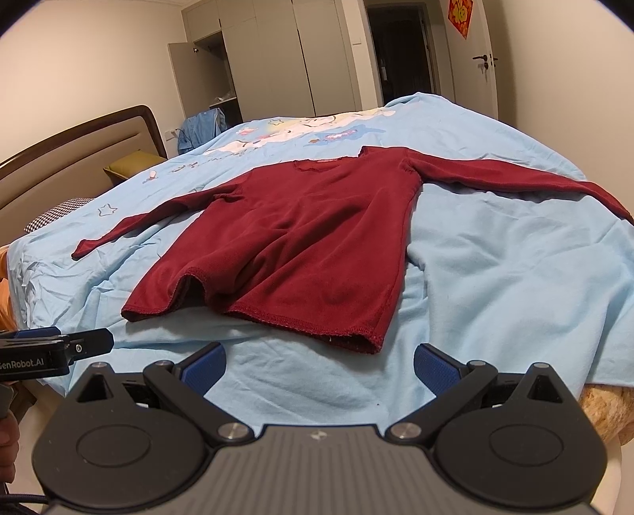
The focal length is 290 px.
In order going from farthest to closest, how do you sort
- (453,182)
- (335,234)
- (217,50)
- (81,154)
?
(217,50) → (81,154) → (453,182) → (335,234)

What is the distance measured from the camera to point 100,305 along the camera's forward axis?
336 mm

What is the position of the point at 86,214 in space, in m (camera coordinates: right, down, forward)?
(-0.753, -0.192, 0.716)

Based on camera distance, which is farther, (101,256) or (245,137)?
(245,137)

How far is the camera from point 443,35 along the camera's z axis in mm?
2581

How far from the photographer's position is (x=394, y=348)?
217mm

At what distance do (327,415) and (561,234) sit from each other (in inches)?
12.50

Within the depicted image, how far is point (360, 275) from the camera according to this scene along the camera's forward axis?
26.7 cm

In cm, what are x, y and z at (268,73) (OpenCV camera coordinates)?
(-51.9, -203.9, 245.6)

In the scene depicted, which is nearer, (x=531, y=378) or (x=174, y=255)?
(x=531, y=378)

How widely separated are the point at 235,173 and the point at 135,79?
228.4 cm

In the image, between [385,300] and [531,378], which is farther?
[385,300]

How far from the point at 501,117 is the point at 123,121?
3.207 metres

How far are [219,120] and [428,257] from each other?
9.337 feet

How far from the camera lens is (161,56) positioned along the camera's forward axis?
199.9 centimetres

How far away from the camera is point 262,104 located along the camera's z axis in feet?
8.765

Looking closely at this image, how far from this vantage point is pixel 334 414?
7.53 inches

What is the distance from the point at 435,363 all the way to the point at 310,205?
33.2 cm

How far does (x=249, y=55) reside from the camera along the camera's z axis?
2.360 meters

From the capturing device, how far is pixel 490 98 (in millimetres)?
1661

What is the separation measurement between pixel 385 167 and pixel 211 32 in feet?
10.718

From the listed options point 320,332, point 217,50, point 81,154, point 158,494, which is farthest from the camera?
point 217,50

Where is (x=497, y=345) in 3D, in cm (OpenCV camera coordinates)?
(12.7, 5.1, 17.8)
